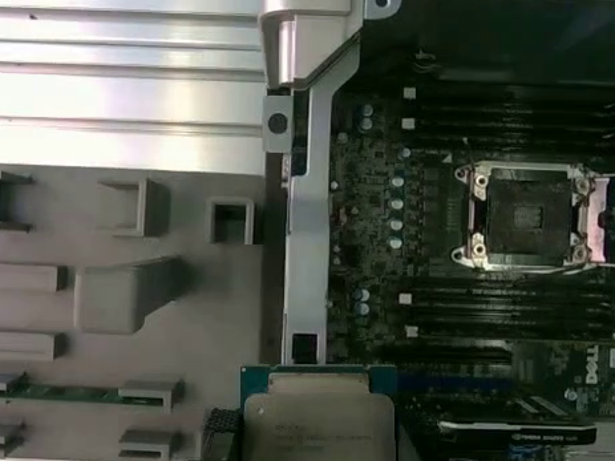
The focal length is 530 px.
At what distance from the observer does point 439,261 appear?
0.365 m

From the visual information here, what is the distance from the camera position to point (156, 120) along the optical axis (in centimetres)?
37.4

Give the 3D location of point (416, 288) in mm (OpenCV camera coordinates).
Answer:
(74, 40, 362)

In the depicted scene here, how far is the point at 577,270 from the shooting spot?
0.367 metres

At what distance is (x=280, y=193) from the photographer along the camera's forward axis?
1.173 ft

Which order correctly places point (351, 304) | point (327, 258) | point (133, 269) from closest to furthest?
point (327, 258)
point (133, 269)
point (351, 304)

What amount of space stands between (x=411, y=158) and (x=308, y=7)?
0.174m

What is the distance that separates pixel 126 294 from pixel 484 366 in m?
0.252

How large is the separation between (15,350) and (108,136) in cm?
16.3

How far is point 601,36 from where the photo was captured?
27.8 centimetres

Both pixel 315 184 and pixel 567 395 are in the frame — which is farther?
pixel 567 395

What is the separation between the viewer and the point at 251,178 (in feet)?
1.219

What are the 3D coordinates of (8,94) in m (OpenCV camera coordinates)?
(-0.216, -0.098, 0.369)

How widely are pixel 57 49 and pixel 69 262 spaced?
0.506 feet

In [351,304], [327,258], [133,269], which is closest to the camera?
[327,258]

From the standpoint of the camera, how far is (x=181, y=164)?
0.374 m

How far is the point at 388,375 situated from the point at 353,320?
20.7cm

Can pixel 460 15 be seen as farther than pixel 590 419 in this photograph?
No

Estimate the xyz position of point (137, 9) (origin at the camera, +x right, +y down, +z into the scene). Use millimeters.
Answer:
(-123, -160, 374)

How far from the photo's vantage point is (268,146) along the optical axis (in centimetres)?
22.5

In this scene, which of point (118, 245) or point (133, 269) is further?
point (118, 245)

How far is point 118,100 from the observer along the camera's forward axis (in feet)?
1.223

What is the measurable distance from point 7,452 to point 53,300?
0.345 ft
